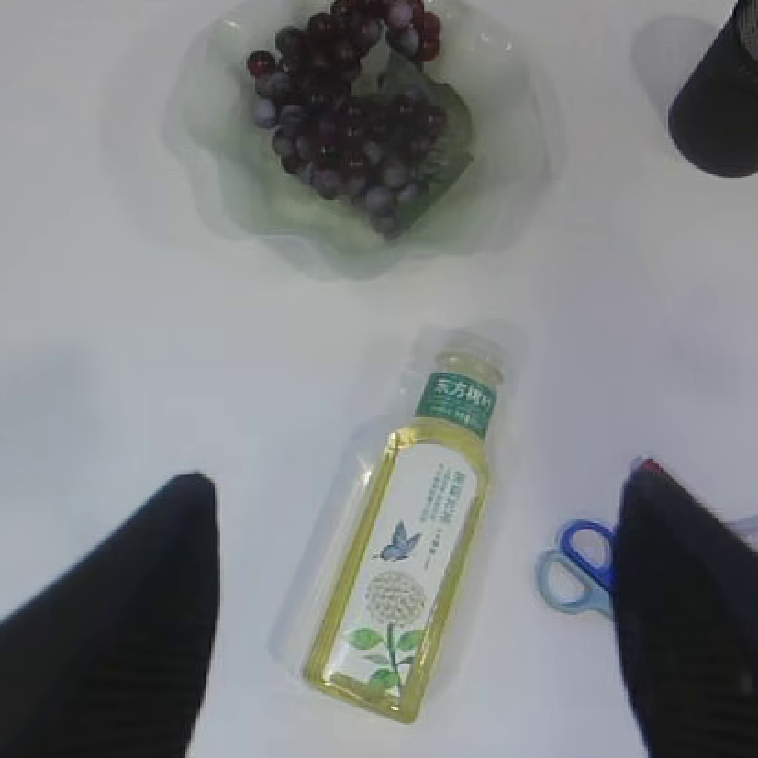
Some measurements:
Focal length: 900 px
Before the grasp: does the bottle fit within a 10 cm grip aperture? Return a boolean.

True

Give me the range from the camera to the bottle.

43.0 cm

